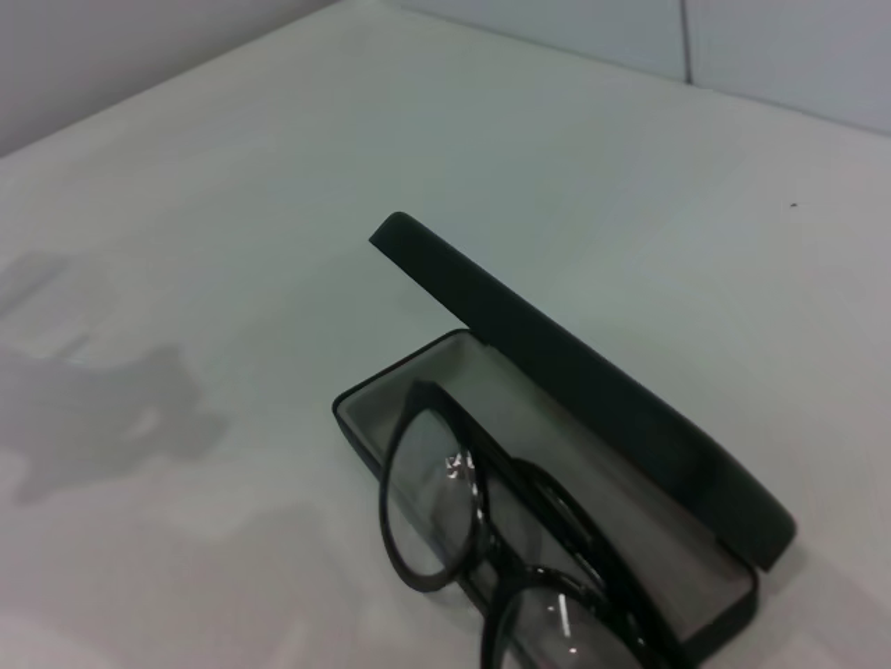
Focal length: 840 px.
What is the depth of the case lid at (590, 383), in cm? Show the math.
Physical span ≈ 16.7 cm
Endpoints: (391, 216), (784, 547)
Apparent span = √((784 - 391)² + (547 - 216)²) = 514 px
Distance = focal length · physical span / apparent span = 840 · 16.7 / 514 = 27.3 cm
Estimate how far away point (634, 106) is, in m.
0.508
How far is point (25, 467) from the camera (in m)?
0.379
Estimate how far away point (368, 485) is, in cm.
32.5
